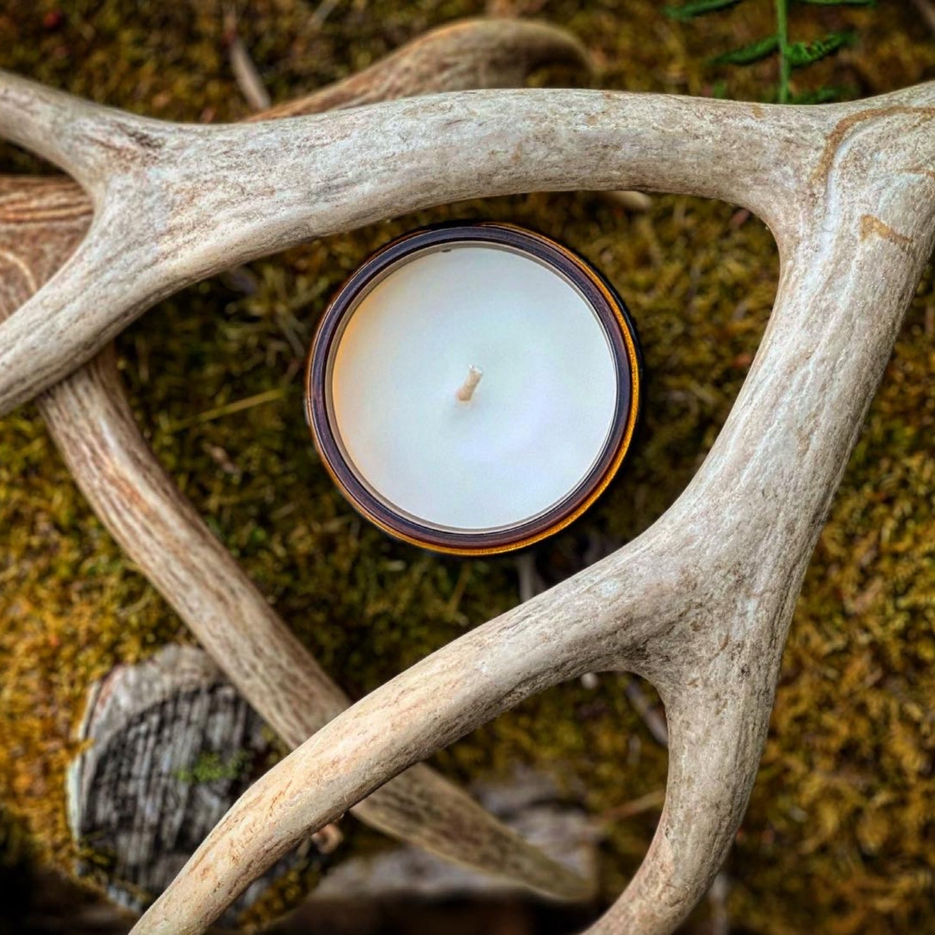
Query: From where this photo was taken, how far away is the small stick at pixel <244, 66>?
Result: 377 millimeters
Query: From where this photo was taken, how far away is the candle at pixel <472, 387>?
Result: 299 millimeters
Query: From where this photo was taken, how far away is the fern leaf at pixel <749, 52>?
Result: 330 millimeters
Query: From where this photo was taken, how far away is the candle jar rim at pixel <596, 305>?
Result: 297 millimeters
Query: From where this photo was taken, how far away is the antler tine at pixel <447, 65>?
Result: 336 millimeters
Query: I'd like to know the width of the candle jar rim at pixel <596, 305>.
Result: 72 millimeters
